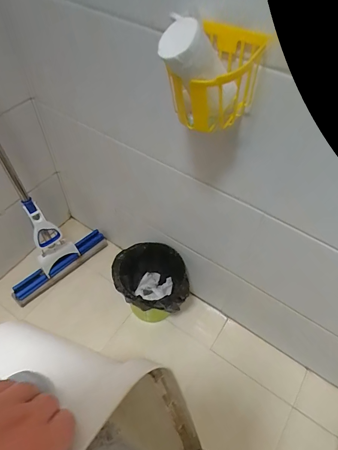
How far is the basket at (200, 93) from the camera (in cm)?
47.9
